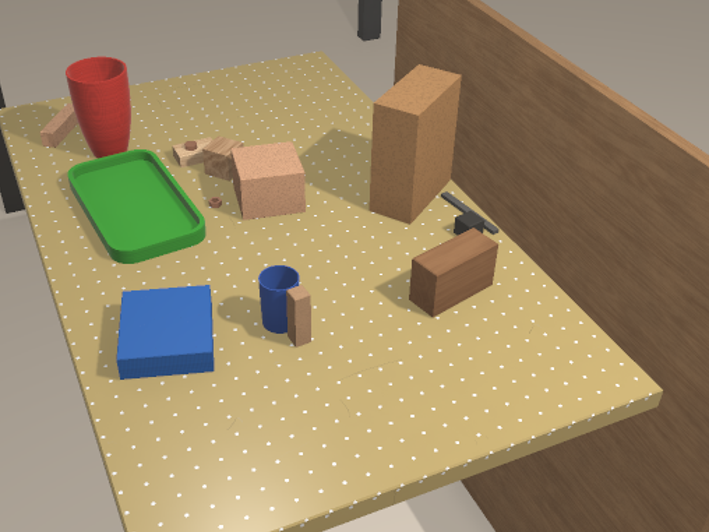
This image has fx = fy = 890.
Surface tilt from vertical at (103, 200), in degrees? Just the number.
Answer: 90
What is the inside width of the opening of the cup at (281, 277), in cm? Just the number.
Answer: 4.5
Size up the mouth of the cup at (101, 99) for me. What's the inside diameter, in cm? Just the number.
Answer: 8.1
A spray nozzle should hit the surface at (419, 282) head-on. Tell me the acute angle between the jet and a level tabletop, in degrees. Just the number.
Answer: 0
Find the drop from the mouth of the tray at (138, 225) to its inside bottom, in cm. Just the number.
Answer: 1.5
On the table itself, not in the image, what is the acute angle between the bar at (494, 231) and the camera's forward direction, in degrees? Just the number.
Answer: 36
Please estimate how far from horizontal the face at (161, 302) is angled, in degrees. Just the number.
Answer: 0
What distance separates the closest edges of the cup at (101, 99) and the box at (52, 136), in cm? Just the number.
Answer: 5.1
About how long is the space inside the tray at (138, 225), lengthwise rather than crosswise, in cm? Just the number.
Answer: 22.9
